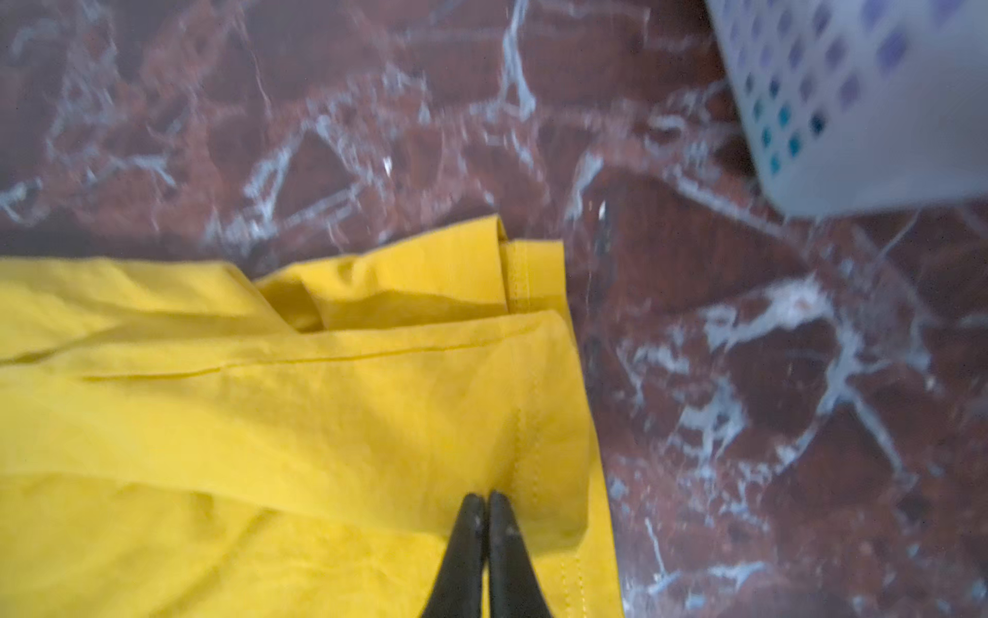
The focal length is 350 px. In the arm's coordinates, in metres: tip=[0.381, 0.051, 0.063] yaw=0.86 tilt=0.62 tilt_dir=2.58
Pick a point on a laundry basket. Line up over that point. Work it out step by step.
Laundry basket: at (859, 80)
Spot straight below the gripper: (486, 478)
Gap right in the picture ~ 0.101 m
Gap up in the picture ~ 0.104 m
Picture right, in the arm's axes = (cos(yaw), sin(yaw)) = (cos(0.86), sin(0.86)) = (0.652, 0.758)
Picture up, in the arm's axes = (-sin(yaw), cos(yaw)) = (-0.758, 0.652)
Move = gap right * picture right + gap up * picture up = 0.101 * (0.652, 0.758) + 0.104 * (-0.758, 0.652) = (-0.013, 0.144) m
New position = tip + move = (0.381, 0.051) + (-0.013, 0.144) = (0.368, 0.195) m
Distance to move = sqrt((-0.013)**2 + 0.144**2) = 0.145 m
Lined up to begin with (within 0.02 m)? 0.145 >= 0.02, so no
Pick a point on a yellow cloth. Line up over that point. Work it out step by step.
Yellow cloth: at (306, 367)
Spot straight below the gripper: (486, 478)
Gap right in the picture ~ -0.069 m
Gap up in the picture ~ 0.036 m
Picture right, in the arm's axes = (cos(yaw), sin(yaw)) = (cos(0.86), sin(0.86)) = (0.652, 0.758)
Picture up, in the arm's axes = (-sin(yaw), cos(yaw)) = (-0.758, 0.652)
Move = gap right * picture right + gap up * picture up = -0.069 * (0.652, 0.758) + 0.036 * (-0.758, 0.652) = (-0.072, -0.029) m
New position = tip + move = (0.381, 0.051) + (-0.072, -0.029) = (0.309, 0.022) m
Distance to move = sqrt((-0.072)**2 + (-0.029)**2) = 0.078 m
Lined up to begin with (within 0.02 m)? 0.078 >= 0.02, so no
